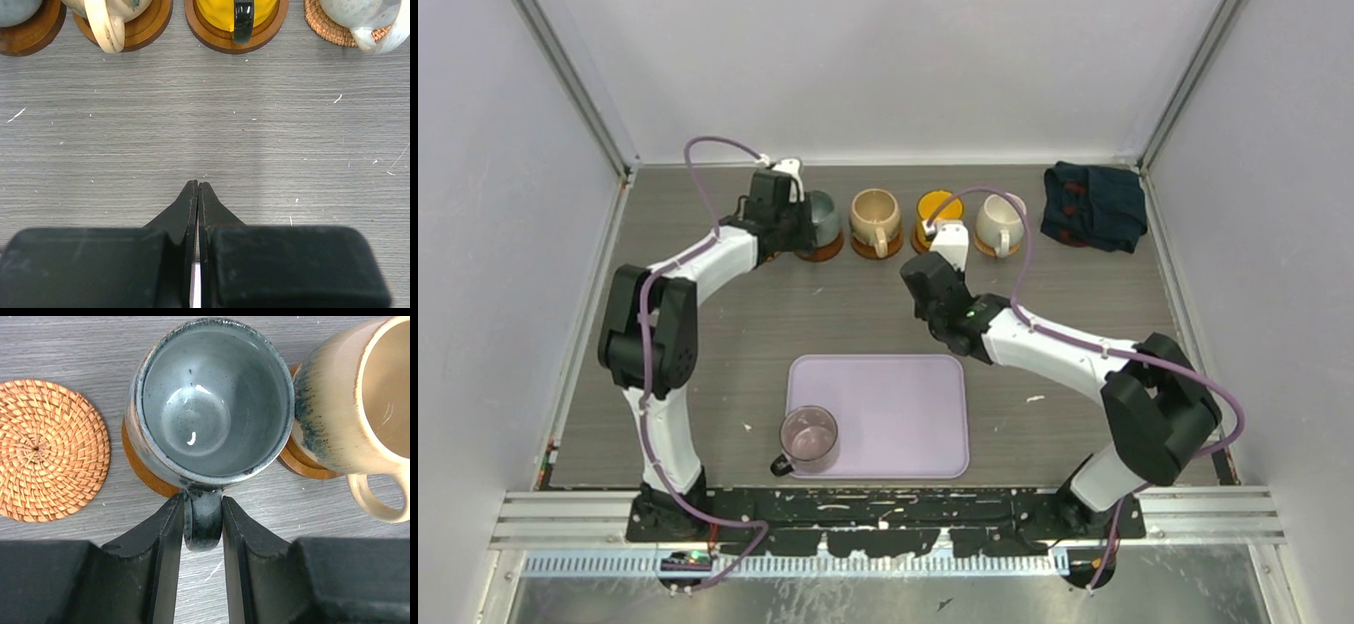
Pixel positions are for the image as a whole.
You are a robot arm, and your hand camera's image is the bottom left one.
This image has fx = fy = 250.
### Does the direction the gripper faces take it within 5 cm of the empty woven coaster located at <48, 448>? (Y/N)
N

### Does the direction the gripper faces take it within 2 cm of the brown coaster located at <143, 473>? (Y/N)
N

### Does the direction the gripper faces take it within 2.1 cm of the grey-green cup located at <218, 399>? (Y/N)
N

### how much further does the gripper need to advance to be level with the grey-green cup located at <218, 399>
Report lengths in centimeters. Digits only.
4.1

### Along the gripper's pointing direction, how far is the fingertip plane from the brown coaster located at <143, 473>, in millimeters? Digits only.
41

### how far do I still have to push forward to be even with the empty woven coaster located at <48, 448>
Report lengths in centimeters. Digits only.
5.1

